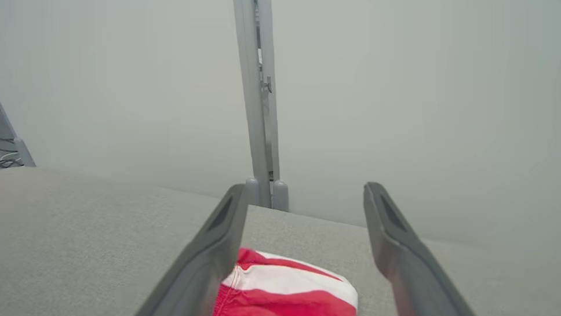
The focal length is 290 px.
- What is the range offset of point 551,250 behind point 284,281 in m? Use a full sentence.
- The difference in camera distance, point 551,250 minus point 284,281, is 0.262m.
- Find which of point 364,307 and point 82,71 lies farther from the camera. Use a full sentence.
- As for point 364,307 and point 82,71, the farther away is point 82,71.
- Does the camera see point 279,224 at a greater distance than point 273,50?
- no
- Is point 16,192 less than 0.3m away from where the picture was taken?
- no
